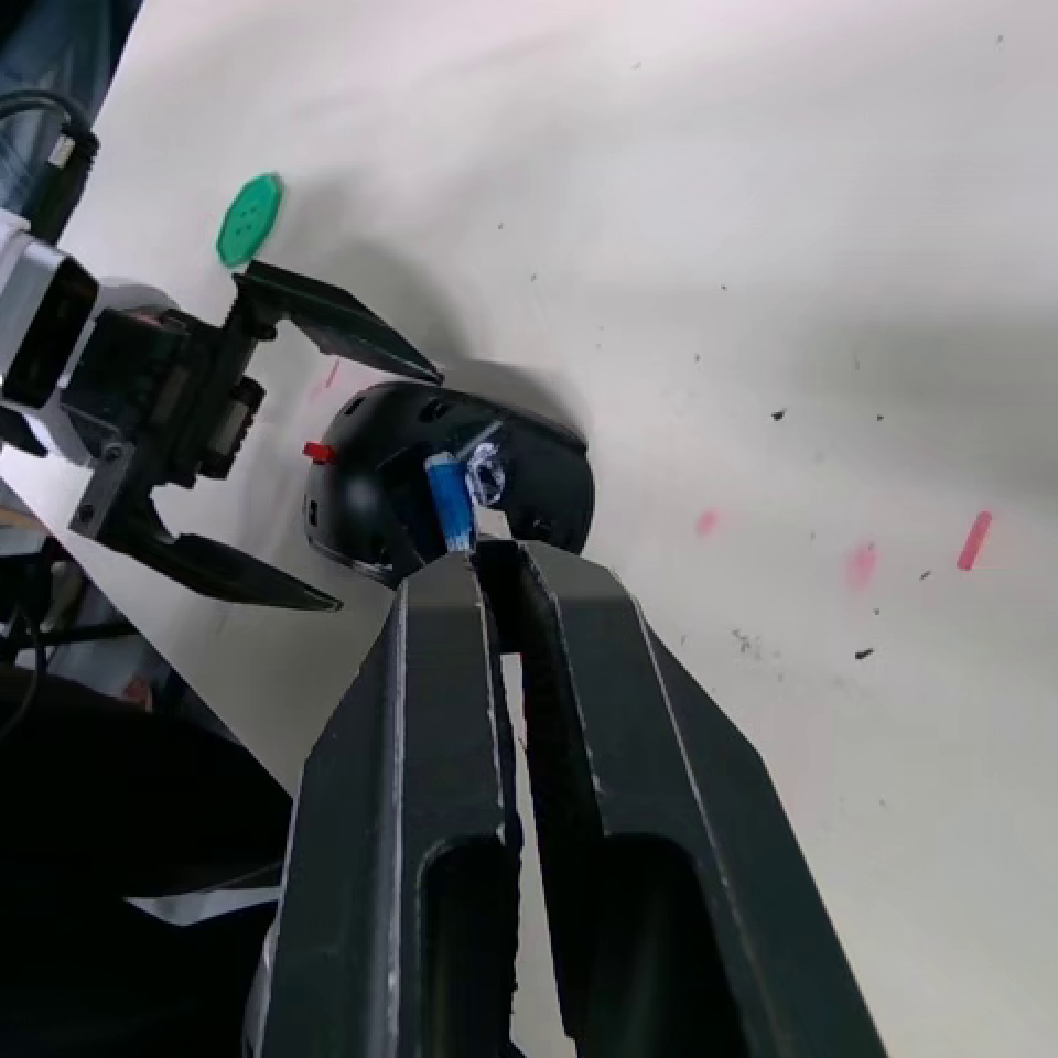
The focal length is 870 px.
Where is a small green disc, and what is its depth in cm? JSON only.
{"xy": [250, 219], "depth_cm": 40.7}
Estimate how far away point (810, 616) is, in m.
0.17
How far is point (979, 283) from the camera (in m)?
0.17
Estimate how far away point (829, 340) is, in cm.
18.6
